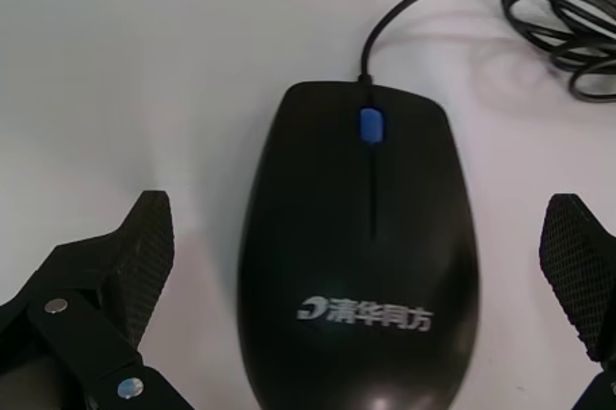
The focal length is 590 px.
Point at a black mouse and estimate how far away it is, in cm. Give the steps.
Pixel: (359, 246)
Edge pixels: (240, 267), (477, 267)
Size in the image = 477 - 240 = 237 px
True size ≈ 6.6 cm
Distance = focal length · true size / size in the image = 590 · 6.6 / 237 = 16.4 cm
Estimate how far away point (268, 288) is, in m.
0.155
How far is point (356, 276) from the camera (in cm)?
15.2
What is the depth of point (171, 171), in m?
0.195
